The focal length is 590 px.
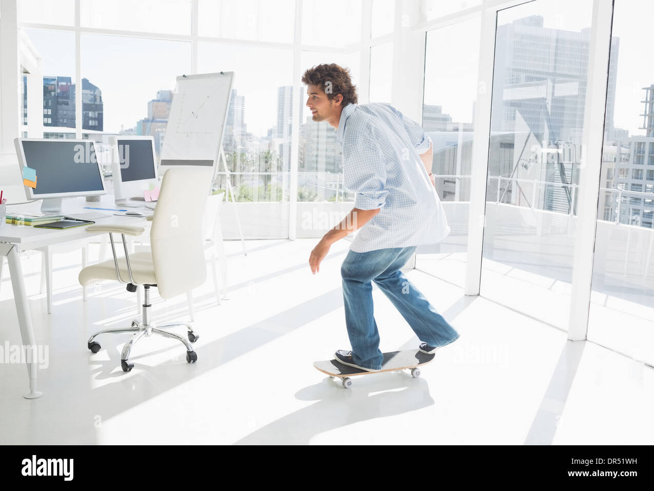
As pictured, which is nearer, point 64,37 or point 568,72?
point 568,72

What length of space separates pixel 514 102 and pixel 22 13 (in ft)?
16.8

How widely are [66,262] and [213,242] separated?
2140 mm

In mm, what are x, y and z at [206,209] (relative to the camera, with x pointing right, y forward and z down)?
(-785, 3890, -237)

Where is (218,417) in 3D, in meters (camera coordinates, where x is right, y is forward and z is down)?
(-0.47, 2.57, 0.75)

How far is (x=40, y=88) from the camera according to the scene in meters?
6.52

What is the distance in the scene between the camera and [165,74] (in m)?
6.93

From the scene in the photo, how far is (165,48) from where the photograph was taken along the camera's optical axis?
6918 mm

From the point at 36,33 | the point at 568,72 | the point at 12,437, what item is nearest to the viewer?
the point at 12,437

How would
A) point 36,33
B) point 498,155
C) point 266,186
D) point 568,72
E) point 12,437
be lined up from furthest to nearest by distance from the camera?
1. point 266,186
2. point 36,33
3. point 498,155
4. point 568,72
5. point 12,437

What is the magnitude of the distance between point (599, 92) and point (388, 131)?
166 centimetres

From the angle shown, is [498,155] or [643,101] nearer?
[643,101]

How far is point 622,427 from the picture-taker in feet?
8.42

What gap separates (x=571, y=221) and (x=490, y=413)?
71.9 inches

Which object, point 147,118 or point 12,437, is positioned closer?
point 12,437

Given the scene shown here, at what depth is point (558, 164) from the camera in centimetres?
406

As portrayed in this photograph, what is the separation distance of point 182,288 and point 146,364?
0.45 meters

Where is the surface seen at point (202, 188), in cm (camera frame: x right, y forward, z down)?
(-68, 326, -31)

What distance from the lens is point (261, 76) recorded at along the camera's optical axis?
24.1 ft

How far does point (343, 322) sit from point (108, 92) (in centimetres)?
436

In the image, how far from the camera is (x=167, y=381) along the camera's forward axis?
2984 mm

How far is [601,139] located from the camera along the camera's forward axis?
362cm

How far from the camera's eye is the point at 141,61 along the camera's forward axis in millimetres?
6833
